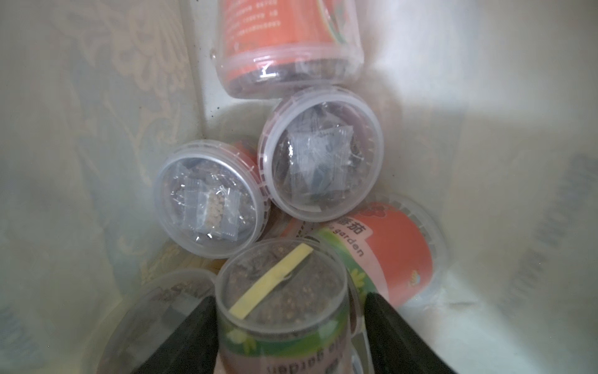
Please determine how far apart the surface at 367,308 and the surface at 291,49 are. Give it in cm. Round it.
roughly 11cm
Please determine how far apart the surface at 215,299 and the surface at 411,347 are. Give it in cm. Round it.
roughly 7cm
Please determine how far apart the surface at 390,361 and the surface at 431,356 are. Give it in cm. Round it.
roughly 2cm
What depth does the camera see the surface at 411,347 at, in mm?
Estimated at 64mm.
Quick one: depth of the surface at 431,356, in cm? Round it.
It's about 6cm away.
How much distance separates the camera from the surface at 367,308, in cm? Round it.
9cm from the camera.
